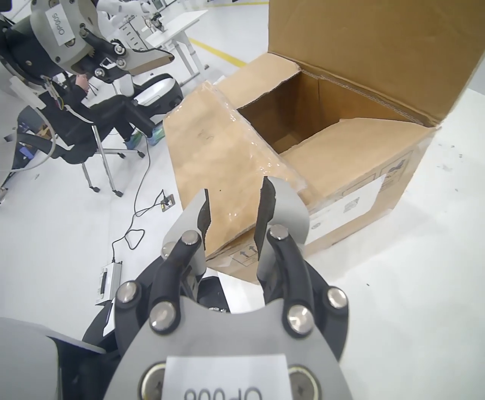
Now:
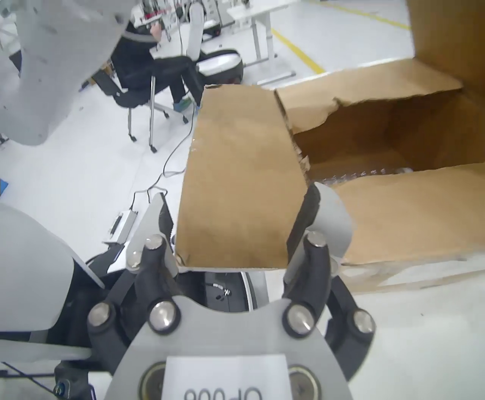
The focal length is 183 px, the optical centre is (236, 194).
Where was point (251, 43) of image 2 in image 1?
[180, 63]
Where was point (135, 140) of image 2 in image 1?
[99, 190]
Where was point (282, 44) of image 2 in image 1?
[210, 54]
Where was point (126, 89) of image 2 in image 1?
[72, 146]
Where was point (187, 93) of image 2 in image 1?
[135, 128]
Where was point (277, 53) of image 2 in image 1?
[208, 64]
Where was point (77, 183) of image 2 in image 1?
[54, 253]
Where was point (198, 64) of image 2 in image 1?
[136, 98]
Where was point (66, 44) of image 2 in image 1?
out of view
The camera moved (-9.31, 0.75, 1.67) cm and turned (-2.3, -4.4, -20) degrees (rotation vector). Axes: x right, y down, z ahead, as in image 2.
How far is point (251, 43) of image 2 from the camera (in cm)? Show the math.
Match in image 1: (180, 63)
Lens distortion: too large to triangulate
Depth by eye: about 277.9 cm
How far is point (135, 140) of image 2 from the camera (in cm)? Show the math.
Match in image 1: (99, 190)
Lens distortion: small
With the camera's turn undone = (99, 190) rotated by (2.3, 4.4, 20) degrees = (129, 141)
Parallax in x = 129 - 135 = -6 px, too small to triangulate
Depth by eye: about 193.2 cm
